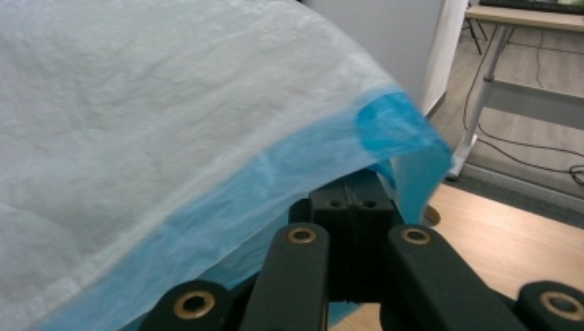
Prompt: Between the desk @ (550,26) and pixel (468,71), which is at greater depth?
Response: pixel (468,71)

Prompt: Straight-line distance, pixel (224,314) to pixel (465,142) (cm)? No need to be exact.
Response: 194 cm

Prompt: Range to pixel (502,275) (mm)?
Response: 348 mm

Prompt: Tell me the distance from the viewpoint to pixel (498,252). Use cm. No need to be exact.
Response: 37 cm

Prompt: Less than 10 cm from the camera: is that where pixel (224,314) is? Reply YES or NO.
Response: YES

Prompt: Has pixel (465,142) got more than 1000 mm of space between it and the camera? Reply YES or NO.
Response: YES

